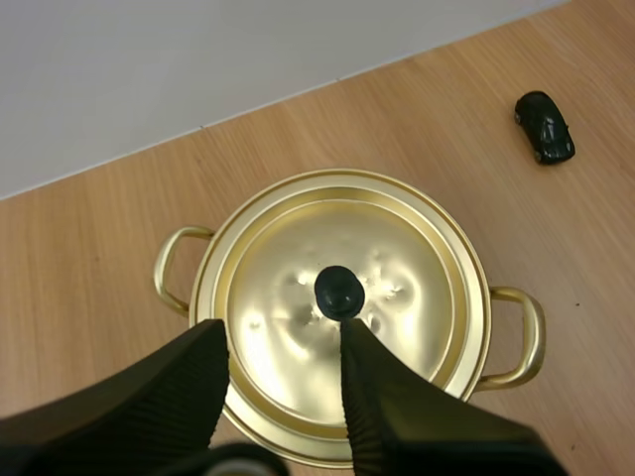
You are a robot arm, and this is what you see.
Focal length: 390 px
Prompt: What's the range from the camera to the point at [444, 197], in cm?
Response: 32 cm

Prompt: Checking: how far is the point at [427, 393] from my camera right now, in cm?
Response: 7 cm

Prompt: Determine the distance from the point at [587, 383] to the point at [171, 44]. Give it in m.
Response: 0.38 m

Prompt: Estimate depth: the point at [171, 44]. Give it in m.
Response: 0.28 m

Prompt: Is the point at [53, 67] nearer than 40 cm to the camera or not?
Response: yes

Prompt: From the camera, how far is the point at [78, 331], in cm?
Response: 30 cm

